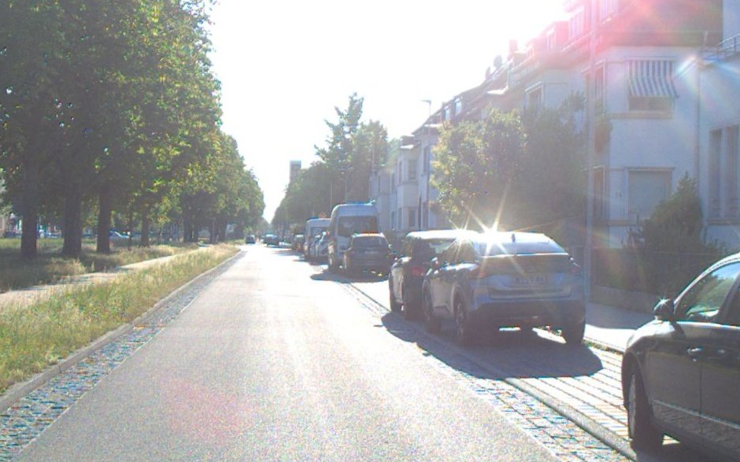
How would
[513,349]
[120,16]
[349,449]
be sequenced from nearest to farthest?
[349,449] → [513,349] → [120,16]

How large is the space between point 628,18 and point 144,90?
1489 cm

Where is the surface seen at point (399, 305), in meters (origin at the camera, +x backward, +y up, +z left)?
(-26.58, -1.48, -0.61)

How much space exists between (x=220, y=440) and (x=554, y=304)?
9094 millimetres

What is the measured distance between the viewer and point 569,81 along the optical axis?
43206mm

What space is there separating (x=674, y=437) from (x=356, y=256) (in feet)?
117

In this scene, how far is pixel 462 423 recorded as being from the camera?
1047 centimetres

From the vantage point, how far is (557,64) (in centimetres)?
4335

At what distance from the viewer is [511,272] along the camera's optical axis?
17.7 metres

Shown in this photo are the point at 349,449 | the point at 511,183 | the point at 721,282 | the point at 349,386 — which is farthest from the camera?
the point at 511,183

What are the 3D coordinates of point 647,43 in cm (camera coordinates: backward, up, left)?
(-3818, 528, -817)

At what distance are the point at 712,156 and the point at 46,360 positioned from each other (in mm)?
16925

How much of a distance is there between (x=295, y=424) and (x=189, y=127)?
4487 cm

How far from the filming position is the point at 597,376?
551 inches

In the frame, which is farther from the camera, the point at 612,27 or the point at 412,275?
the point at 612,27

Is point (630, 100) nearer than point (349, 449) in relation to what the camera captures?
No

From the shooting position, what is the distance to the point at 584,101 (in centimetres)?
4112

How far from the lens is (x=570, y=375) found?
14147 mm

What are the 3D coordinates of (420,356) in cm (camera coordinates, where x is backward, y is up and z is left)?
(-1652, -155, -65)

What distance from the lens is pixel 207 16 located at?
43268mm

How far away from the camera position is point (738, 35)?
91.8 feet

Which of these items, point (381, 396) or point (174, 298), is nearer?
point (381, 396)

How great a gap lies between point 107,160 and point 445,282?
1480 inches
